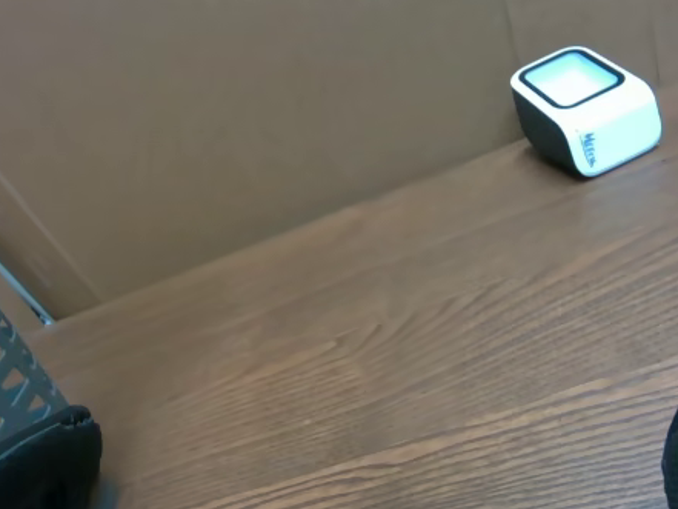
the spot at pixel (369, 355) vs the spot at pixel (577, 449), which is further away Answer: The spot at pixel (369, 355).
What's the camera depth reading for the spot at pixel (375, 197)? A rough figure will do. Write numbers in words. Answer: Six hundred twenty millimetres.
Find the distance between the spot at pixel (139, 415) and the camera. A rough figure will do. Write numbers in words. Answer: Four hundred forty-three millimetres.
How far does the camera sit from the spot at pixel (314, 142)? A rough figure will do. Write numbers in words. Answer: Six hundred fifteen millimetres.
